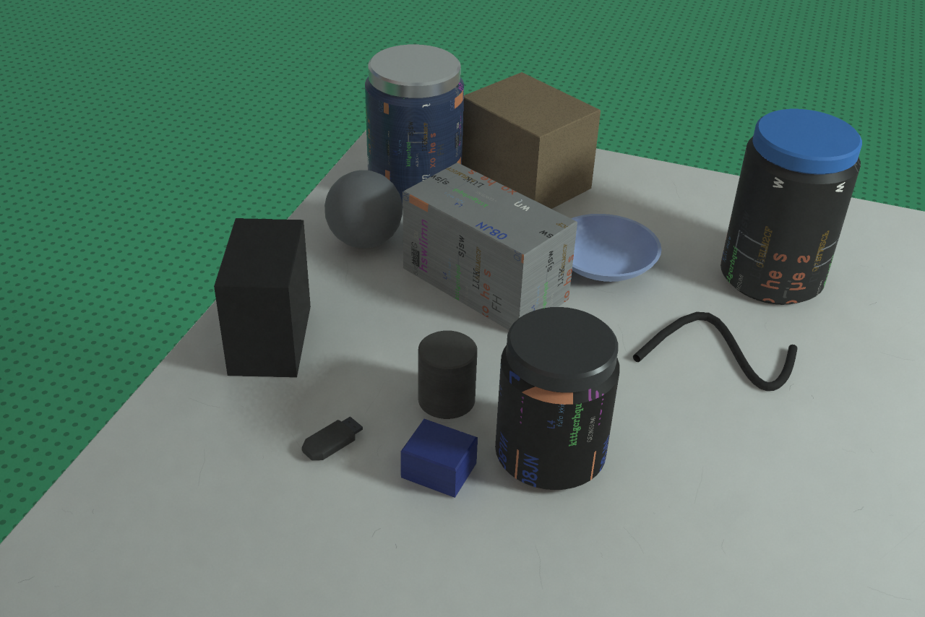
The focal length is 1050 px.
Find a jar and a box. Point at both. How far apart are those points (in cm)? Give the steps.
Jar: pixel (790, 205), depth ~ 80.1 cm
Box: pixel (264, 298), depth ~ 73.3 cm
Difference in the image plane ~ 39.5 cm
Depth difference = 80.1 - 73.3 = 6.8 cm
Total distance = sqrt(difference in the image plane**2 + depth difference**2) = sqrt(39.5**2 + 6.8**2) = 40.1 cm
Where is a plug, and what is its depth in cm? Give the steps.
Position in the image: (331, 439)
Opposite edges: (305, 454), (358, 423)
Apparent span = sqrt((358 - 305)**2 + (454 - 423)**2) = 61 px
Physical span ~ 4.4 cm
Distance from the camera = focal length * physical span / apparent span = 1050 * 4.4 / 61 = 75.7 cm
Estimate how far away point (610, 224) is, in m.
0.926
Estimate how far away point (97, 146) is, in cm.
273.4
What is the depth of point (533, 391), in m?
0.648
